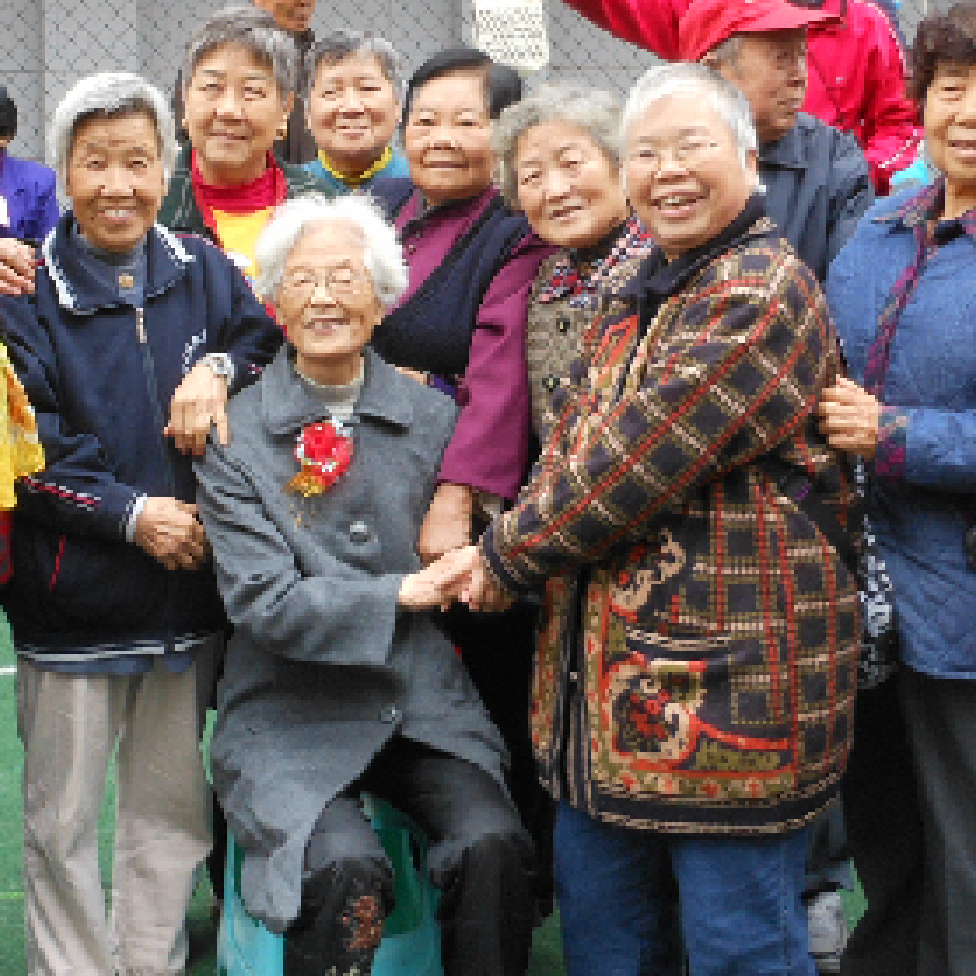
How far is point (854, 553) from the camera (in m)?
2.681
